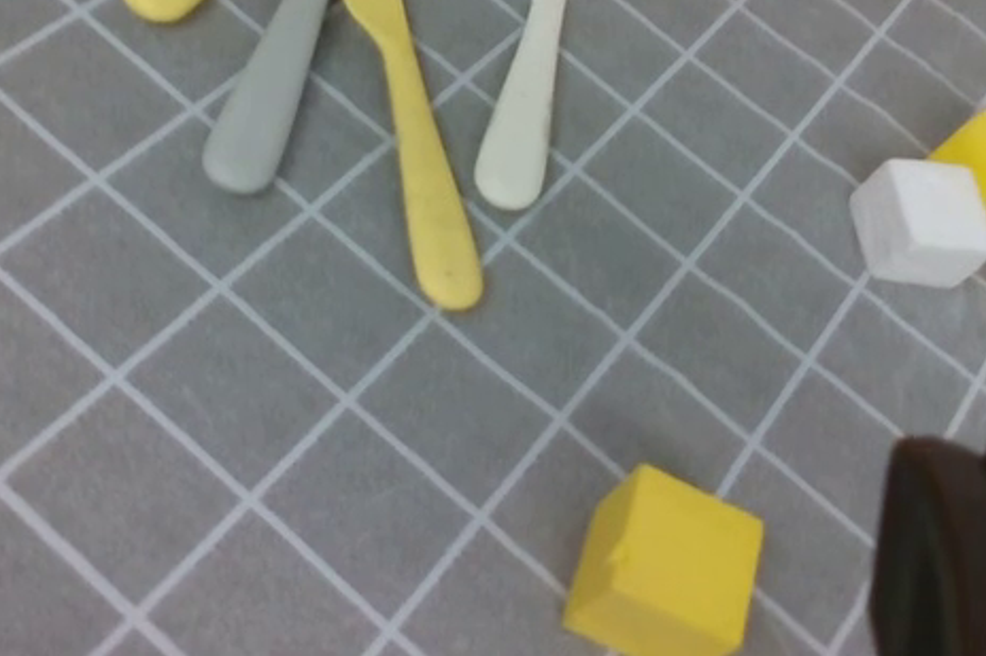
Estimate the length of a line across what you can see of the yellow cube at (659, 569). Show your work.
Actual size ~ 4.7 cm
Edge pixels: (583, 544), (750, 600)
Size in pixels = sqrt((750 - 583)**2 + (600 - 544)**2) = 176 px
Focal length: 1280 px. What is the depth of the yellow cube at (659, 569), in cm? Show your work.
Distance = focal length * actual size / size in pixels = 1280 * 4.7 / 176 = 34.2 cm
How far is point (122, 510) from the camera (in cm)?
32.7
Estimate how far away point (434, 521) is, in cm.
35.0
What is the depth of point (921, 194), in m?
0.437
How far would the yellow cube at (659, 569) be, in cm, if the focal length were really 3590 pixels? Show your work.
Distance = focal length * actual size / size in pixels = 3590 * 4.7 / 176 = 95.9 cm
